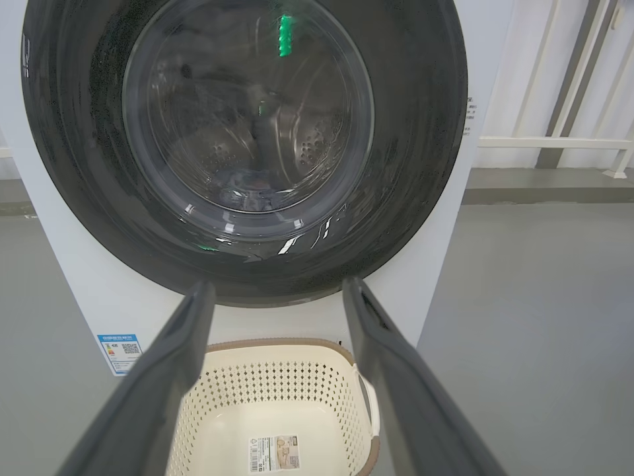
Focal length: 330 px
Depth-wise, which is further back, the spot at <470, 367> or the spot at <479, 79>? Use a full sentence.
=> Of the spot at <470, 367> and the spot at <479, 79>, the more distant from the viewpoint is the spot at <470, 367>.
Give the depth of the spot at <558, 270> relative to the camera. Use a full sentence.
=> The spot at <558, 270> lies at roughly 0.927 m from the camera.
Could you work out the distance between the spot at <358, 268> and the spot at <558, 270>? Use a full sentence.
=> The vector from the spot at <358, 268> to the spot at <558, 270> has a length of 0.780 m.
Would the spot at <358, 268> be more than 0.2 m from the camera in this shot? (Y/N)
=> Y
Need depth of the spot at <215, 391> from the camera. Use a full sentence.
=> The estimated depth of the spot at <215, 391> from the camera is 0.523 m.
